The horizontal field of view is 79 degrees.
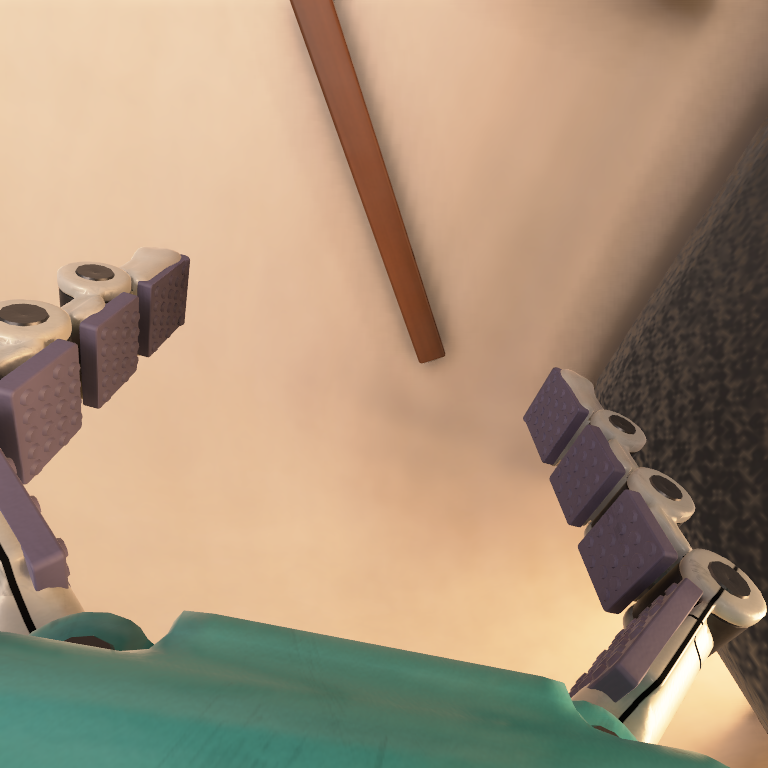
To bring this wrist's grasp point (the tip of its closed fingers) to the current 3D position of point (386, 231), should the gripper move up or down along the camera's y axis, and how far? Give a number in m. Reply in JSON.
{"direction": "up", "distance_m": 0.081}

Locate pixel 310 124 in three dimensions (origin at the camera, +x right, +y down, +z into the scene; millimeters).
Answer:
(-43, -152, 271)

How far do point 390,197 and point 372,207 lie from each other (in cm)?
1.2

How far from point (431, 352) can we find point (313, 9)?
0.20 metres

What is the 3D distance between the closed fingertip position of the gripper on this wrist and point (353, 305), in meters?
0.19

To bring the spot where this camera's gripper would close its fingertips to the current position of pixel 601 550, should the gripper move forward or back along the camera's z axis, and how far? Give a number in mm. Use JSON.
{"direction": "back", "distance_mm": 41}

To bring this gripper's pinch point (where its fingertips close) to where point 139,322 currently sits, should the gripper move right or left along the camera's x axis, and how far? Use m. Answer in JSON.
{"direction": "left", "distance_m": 0.060}

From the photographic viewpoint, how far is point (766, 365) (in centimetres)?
20.3

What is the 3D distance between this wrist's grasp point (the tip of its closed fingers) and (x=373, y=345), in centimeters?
19.8

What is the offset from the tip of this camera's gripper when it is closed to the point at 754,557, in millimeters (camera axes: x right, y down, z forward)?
(153, 83, 38)

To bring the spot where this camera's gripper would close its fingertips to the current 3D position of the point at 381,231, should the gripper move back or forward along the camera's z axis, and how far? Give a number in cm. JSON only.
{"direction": "forward", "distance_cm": 13.7}

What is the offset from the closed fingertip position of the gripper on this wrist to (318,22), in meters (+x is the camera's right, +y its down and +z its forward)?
(-0.029, -0.168, 0.084)

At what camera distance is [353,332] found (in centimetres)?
34.1

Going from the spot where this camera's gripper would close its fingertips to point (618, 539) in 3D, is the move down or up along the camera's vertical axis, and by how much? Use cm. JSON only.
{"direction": "down", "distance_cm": 4.8}

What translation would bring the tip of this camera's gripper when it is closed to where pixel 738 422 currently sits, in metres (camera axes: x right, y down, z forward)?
(0.163, 0.030, 0.060)

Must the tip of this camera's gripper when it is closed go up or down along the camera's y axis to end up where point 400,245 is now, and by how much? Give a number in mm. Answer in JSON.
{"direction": "up", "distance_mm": 74}

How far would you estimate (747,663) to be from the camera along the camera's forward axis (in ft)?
0.61

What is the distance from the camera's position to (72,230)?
30.0 cm

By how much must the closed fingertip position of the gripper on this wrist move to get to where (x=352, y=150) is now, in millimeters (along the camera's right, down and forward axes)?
(-14, -119, 114)
